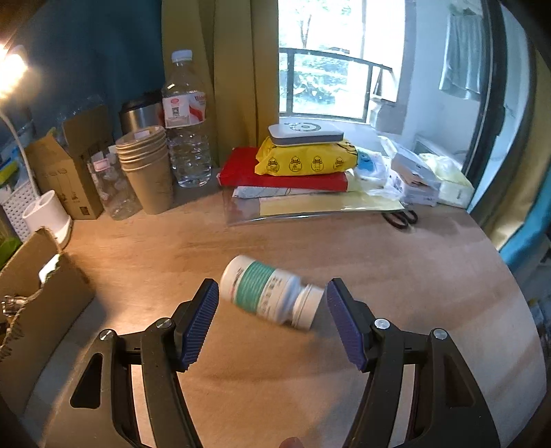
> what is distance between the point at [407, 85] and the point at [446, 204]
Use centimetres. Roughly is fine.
Somewhere around 192 cm.
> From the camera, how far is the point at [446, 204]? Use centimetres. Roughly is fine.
About 29 cm.
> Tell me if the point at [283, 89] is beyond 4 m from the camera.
no
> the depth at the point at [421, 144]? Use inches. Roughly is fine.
I'd say 64 in.
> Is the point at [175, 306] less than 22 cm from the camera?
yes
